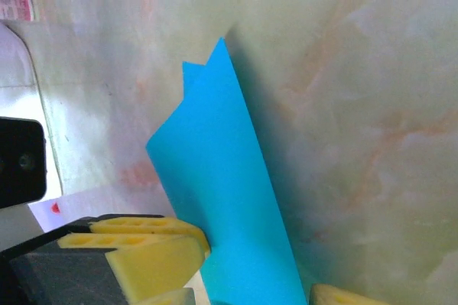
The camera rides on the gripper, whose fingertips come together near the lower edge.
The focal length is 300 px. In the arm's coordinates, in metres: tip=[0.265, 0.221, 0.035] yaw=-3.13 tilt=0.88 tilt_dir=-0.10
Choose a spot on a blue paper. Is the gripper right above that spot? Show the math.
Blue paper: pixel (204, 152)
Going straight down, the gripper lands at: (291, 276)
Offset right in the picture ≈ -0.051 m
Offset up in the picture ≈ 0.036 m
Picture right, in the arm's axes = (cos(yaw), sin(yaw)) = (cos(-3.13), sin(-3.13)) = (-1.000, -0.012)
Picture up, in the arm's axes = (-sin(yaw), cos(yaw)) = (0.012, -1.000)
Move = offset right × picture right + offset up × picture up = -0.051 × (-1.000, -0.012) + 0.036 × (0.012, -1.000) = (0.051, -0.035) m
Goal = tip + move = (0.265, 0.221) + (0.051, -0.035) = (0.316, 0.186) m
Length of the move = √(0.051² + (-0.035)²) = 0.062 m
Lined up (within 0.02 m)? 0.062 ≥ 0.02, so no
